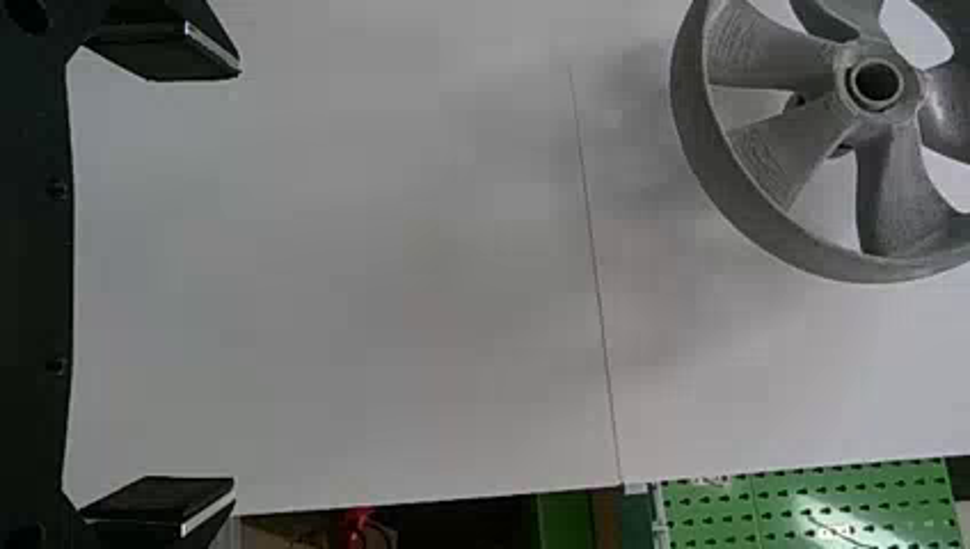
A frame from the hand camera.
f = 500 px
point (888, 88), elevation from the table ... 112 mm
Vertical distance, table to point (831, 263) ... 113 mm
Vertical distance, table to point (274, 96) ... 0 mm
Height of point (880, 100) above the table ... 109 mm
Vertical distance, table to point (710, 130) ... 130 mm
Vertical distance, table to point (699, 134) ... 121 mm
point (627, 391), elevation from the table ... 0 mm
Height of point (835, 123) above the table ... 117 mm
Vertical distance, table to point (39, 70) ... 386 mm
